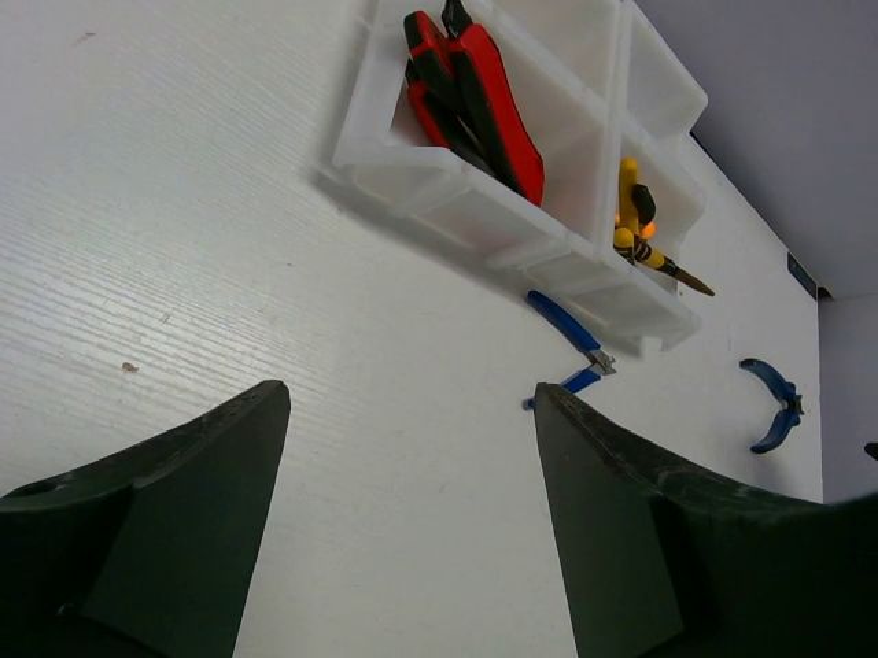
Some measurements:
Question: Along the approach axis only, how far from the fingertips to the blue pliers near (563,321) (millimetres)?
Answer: 205 mm

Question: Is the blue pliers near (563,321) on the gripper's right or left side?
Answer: Right

